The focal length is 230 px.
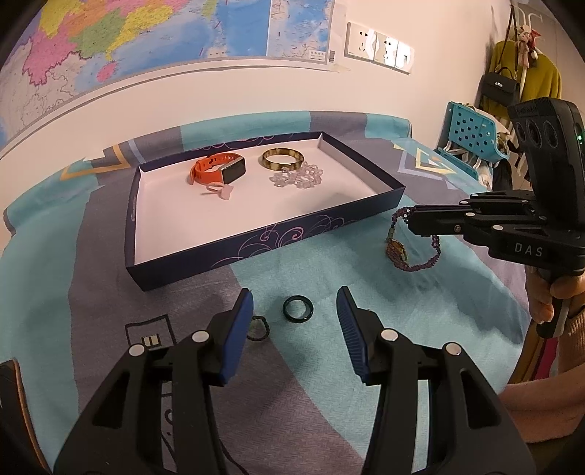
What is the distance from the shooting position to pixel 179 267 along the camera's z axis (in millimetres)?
154

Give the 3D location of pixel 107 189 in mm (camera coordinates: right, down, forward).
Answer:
(-276, -70, 242)

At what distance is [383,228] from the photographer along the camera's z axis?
232mm

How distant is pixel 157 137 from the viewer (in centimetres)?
29.1

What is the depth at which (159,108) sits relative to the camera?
0.274m

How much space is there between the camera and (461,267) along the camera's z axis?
7.85 inches

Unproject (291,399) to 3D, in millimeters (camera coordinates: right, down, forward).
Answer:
(-2, 100, 111)

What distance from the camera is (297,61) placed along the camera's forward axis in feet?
1.093

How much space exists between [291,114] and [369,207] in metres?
0.279

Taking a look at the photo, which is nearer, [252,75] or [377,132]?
[252,75]

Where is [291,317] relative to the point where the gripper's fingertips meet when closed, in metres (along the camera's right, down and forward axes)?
(-0.001, 0.023, 0.022)

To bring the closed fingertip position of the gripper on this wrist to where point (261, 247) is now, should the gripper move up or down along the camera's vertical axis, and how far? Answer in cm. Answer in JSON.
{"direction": "up", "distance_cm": 2.5}

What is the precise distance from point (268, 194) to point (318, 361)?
185 millimetres

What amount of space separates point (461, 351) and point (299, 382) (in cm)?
10.1

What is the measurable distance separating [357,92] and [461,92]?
658mm

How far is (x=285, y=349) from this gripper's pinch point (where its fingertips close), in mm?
41

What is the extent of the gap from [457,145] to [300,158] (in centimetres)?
79.7

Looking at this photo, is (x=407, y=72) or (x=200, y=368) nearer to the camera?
(x=200, y=368)

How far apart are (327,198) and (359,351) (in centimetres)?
21.0

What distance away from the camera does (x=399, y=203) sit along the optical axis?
0.272 m

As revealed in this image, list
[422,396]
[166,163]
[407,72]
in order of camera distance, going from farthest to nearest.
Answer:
[407,72], [166,163], [422,396]

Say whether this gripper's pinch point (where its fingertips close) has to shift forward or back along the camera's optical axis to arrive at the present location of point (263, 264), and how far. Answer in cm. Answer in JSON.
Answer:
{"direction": "forward", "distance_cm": 5.5}

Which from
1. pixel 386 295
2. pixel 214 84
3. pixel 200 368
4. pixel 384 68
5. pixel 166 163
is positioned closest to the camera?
pixel 200 368

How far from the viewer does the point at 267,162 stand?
11.52 inches

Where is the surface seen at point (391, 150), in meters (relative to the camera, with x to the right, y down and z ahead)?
(0.201, -0.177, 0.410)

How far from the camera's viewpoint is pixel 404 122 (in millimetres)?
548

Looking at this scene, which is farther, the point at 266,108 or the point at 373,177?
the point at 266,108
